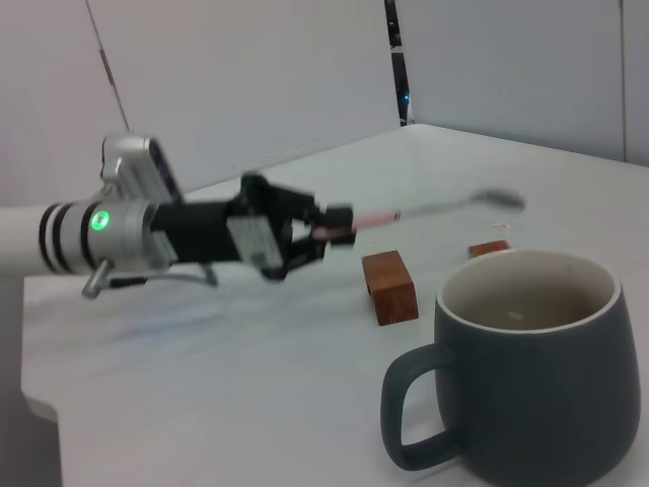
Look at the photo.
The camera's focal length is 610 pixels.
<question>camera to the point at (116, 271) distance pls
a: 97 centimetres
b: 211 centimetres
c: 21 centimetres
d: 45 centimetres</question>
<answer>d</answer>
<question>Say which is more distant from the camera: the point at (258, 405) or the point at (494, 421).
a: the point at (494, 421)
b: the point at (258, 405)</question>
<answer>b</answer>
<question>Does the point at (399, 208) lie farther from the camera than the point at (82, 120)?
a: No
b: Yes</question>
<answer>a</answer>
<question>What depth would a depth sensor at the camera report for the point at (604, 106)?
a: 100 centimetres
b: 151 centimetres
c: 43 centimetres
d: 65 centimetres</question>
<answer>d</answer>
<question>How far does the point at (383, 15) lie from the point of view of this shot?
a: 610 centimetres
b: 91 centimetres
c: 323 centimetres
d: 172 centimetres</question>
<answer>b</answer>
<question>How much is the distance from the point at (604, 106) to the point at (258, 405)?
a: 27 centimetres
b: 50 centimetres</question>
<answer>b</answer>
